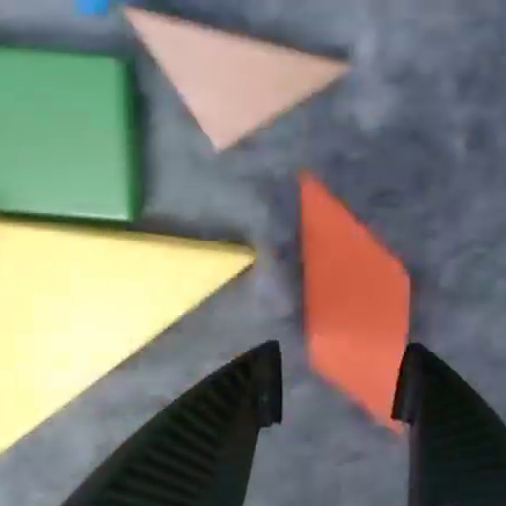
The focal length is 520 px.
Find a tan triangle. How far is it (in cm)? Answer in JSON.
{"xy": [228, 78], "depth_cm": 11.5}
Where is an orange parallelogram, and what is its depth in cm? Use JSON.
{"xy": [354, 299], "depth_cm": 14.0}
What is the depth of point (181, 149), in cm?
13.0
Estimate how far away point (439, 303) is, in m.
0.143
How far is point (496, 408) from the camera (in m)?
0.154
